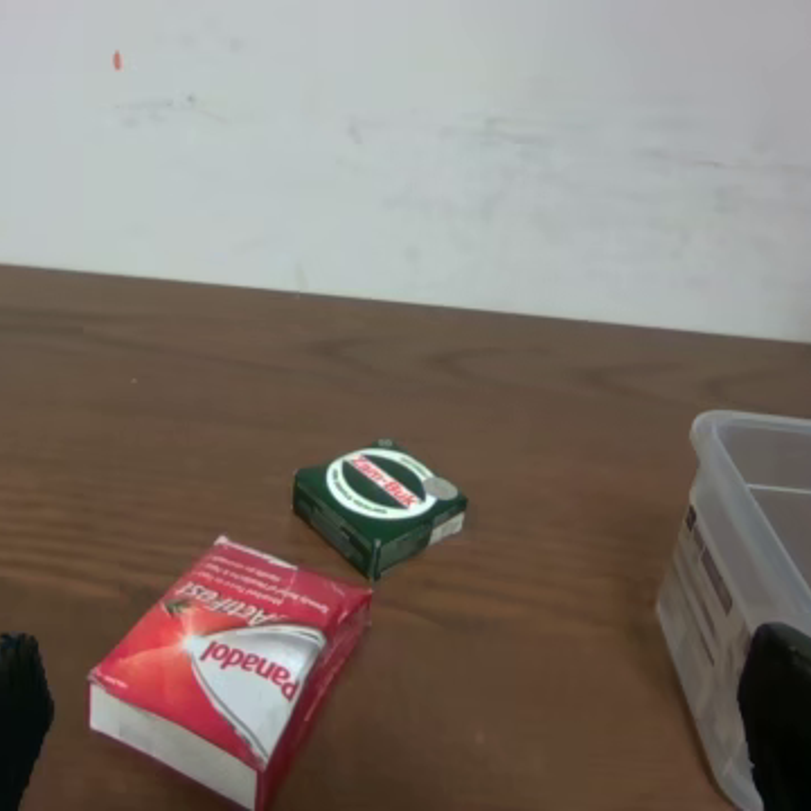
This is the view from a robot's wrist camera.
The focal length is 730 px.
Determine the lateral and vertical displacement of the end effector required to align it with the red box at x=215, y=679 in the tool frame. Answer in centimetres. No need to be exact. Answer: Left: 5 centimetres / down: 12 centimetres.
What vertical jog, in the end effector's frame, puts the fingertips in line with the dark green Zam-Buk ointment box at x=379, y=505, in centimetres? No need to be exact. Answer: Down: 12 centimetres.
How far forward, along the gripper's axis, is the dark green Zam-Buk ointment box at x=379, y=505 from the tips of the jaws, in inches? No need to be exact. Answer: 9 inches.
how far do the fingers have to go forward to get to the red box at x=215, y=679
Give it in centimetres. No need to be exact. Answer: 11 centimetres.
